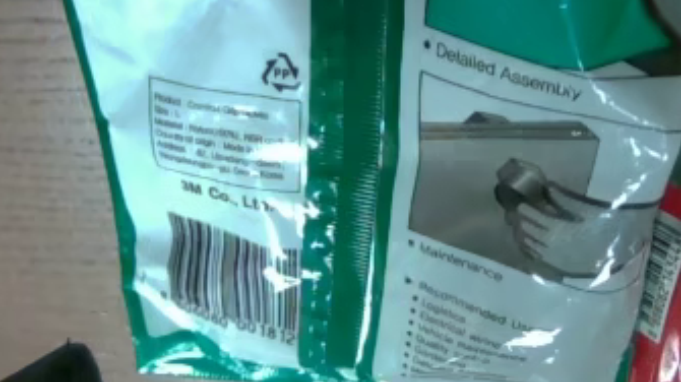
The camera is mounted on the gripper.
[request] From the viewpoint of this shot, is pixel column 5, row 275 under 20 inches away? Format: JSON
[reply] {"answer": true}
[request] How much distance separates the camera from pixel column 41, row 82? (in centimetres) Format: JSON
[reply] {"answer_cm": 16.2}
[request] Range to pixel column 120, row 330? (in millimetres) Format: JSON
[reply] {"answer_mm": 217}
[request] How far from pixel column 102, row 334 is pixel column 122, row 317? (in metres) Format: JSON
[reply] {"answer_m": 0.012}
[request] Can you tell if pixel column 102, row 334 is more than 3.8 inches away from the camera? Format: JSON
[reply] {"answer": true}
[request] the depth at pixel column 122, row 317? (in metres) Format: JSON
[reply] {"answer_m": 0.213}
